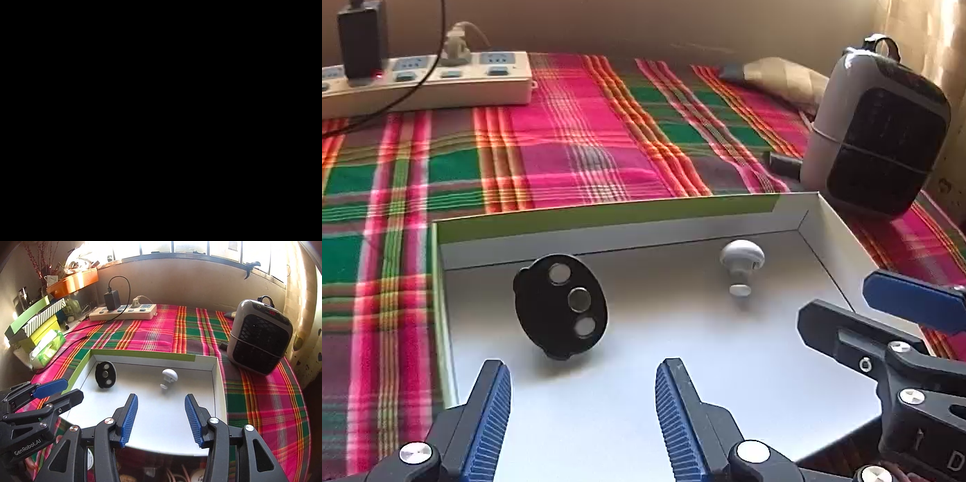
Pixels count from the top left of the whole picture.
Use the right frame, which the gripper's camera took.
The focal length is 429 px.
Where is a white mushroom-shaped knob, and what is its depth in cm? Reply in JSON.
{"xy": [743, 262], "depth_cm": 22.3}
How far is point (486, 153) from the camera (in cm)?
29.2
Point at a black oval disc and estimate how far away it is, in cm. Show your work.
Location: (561, 308)
Edge pixels: (538, 260), (583, 352)
Size in pixels = sqrt((583 - 538)^2 + (352 - 260)^2) = 102 px
Physical size: about 4.6 cm
Depth = focal length * physical size / size in pixels = 429 * 4.6 / 102 = 19.3 cm
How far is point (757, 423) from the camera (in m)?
0.176
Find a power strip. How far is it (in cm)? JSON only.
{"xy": [402, 86], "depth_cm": 31.4}
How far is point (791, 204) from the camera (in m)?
0.252
